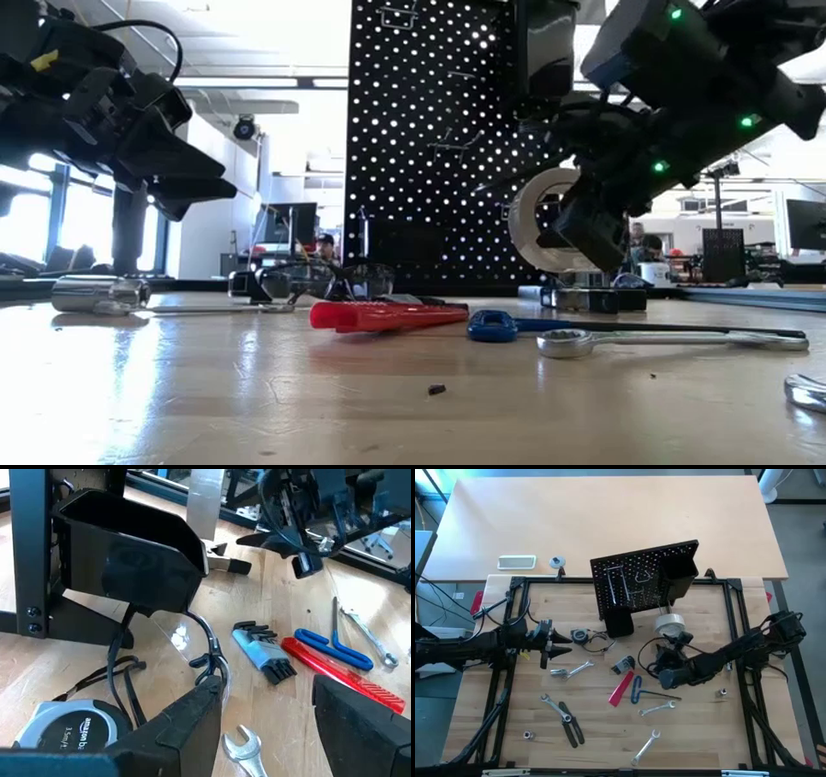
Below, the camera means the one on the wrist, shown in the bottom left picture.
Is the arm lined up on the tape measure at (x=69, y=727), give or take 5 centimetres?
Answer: No
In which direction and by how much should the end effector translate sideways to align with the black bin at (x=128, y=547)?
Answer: Left 90 millimetres
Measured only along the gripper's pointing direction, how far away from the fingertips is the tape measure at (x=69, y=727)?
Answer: Approximately 39 millimetres
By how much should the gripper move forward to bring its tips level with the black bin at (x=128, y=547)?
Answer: Approximately 116 millimetres
